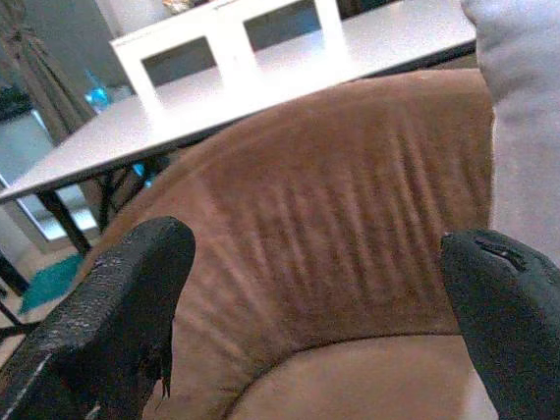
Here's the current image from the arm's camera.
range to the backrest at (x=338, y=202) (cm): 58
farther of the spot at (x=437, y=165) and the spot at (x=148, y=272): spot at (x=437, y=165)
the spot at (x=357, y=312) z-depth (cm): 61
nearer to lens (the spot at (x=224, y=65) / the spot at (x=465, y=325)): spot at (x=465, y=325)
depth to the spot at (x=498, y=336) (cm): 8
